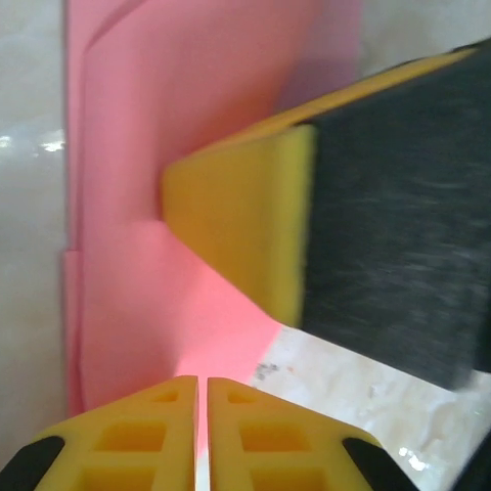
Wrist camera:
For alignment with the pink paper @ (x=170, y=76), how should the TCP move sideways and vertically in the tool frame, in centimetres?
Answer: left by 0.8, up by 6.7
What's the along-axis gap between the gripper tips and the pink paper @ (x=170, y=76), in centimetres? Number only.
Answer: 2.8
